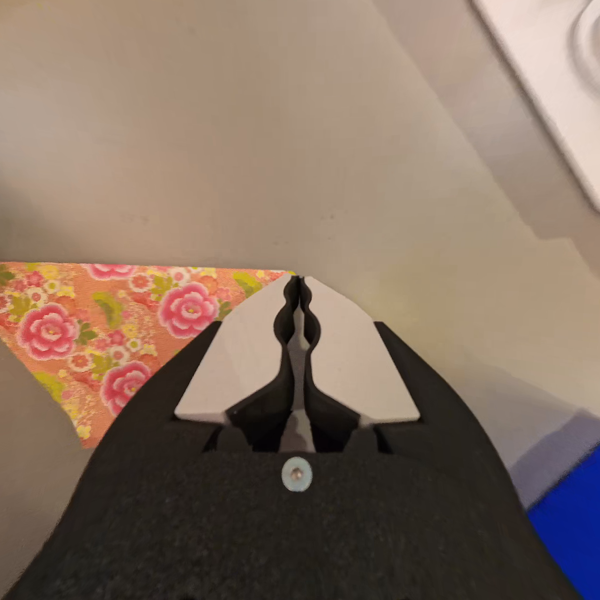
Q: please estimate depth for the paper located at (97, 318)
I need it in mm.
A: It's 152 millimetres away.
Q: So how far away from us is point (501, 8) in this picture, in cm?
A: The camera is 18.2 centimetres from point (501, 8).
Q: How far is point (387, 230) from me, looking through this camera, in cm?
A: Somewhere near 17.3 centimetres.
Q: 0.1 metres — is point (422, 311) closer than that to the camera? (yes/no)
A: No
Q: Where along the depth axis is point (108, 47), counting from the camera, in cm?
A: About 16.0 centimetres from the camera.
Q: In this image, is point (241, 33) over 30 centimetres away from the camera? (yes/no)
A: No
